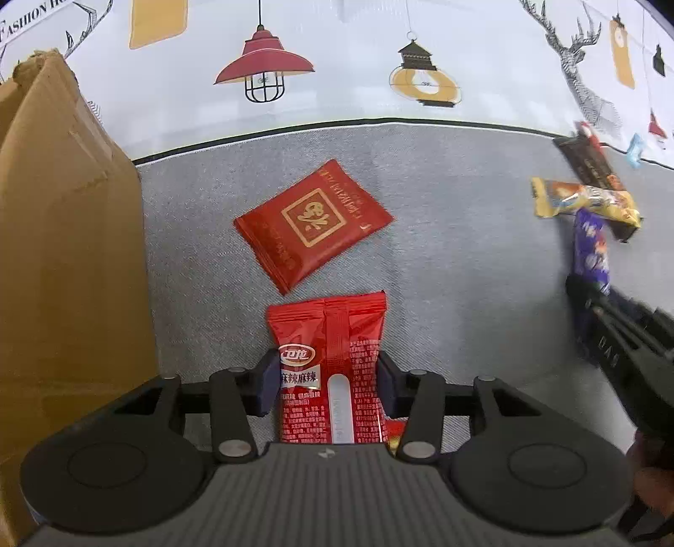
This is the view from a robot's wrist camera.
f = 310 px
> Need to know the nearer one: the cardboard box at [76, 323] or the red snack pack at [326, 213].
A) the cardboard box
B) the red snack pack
A)
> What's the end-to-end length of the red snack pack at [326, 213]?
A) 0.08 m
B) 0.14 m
A)
